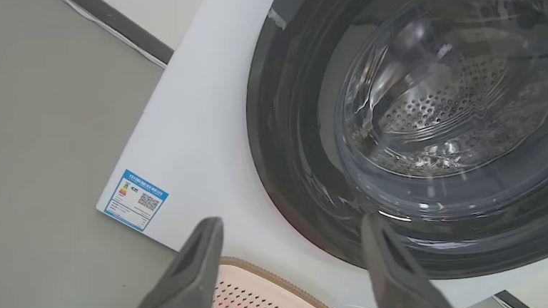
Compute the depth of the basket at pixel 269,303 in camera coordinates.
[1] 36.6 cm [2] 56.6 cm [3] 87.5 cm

2

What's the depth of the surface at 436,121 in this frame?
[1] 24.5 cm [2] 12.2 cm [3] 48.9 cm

3

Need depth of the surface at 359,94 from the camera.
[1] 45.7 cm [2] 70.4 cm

1

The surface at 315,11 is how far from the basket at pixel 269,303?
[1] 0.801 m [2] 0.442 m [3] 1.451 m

2

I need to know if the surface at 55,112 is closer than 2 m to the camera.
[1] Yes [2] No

1

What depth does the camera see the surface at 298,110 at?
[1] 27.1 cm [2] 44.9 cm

2

